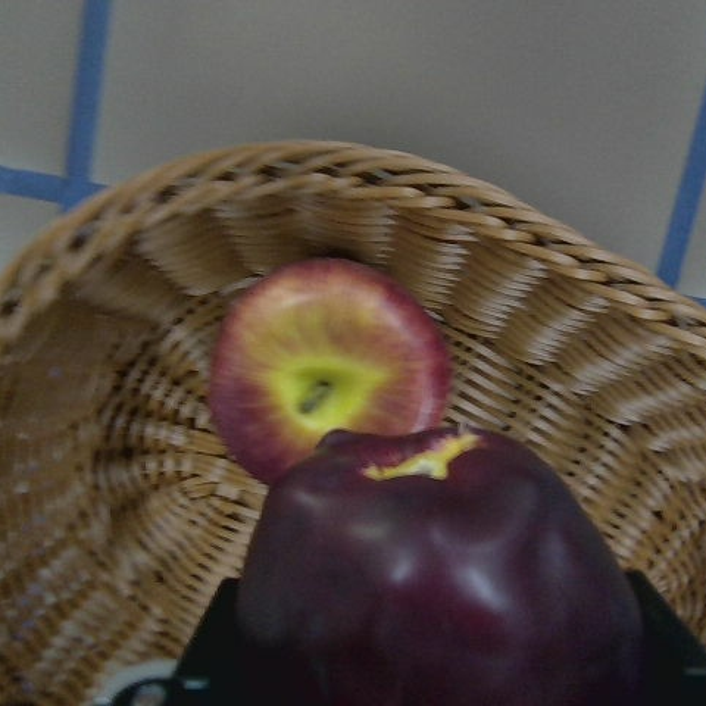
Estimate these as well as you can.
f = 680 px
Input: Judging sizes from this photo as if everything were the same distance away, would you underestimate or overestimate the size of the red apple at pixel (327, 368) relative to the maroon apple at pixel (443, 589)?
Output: underestimate
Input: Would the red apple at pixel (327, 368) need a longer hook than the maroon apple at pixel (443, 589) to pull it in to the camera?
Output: yes
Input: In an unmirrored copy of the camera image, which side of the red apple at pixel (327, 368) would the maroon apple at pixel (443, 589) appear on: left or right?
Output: right
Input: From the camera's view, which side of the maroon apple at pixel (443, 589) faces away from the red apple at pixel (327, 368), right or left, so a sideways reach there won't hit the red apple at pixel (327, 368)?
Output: right
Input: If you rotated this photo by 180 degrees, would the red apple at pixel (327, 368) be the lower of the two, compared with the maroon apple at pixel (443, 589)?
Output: yes
